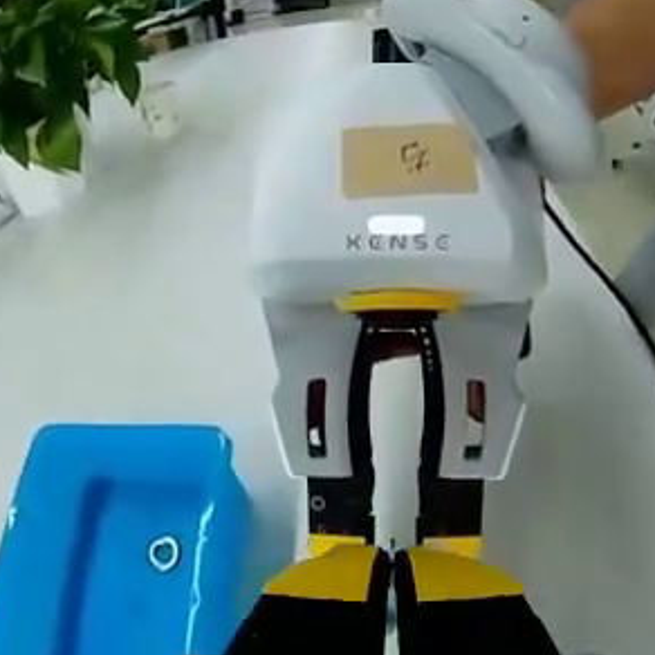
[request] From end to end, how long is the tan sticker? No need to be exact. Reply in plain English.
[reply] Looks like 25 mm.
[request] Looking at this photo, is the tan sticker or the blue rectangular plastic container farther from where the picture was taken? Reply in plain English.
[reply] That's the blue rectangular plastic container.
